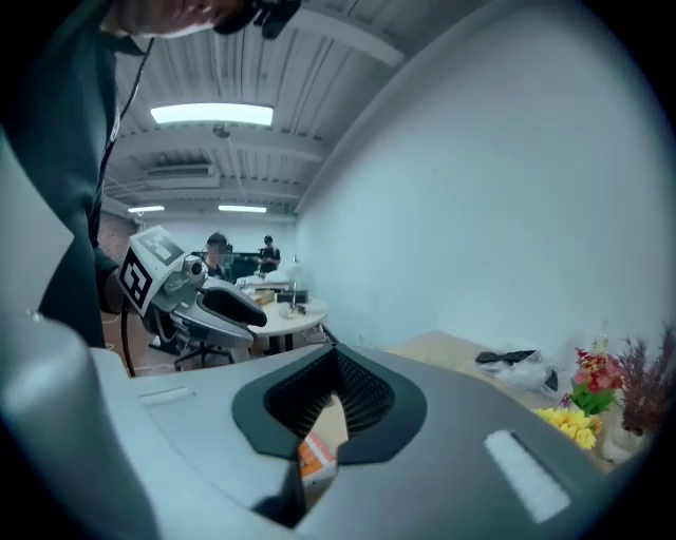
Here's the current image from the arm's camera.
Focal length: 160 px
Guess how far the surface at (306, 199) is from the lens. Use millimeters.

It's about 3356 mm away.

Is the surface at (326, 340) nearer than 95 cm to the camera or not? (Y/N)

N

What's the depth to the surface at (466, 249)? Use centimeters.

Approximately 65.9 cm.

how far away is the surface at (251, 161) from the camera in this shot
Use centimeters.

The depth is 245.7 cm.

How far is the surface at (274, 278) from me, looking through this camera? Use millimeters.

Close to 2468 mm.

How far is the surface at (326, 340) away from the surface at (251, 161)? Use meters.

Looks like 3.352 m.

